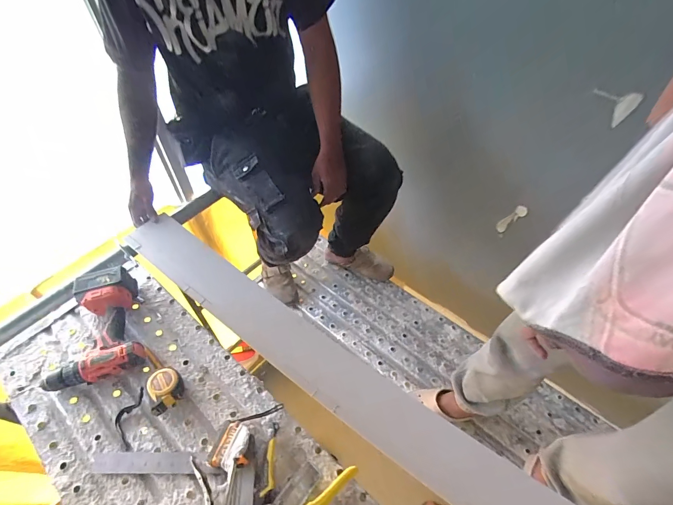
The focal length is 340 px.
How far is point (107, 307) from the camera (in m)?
0.689
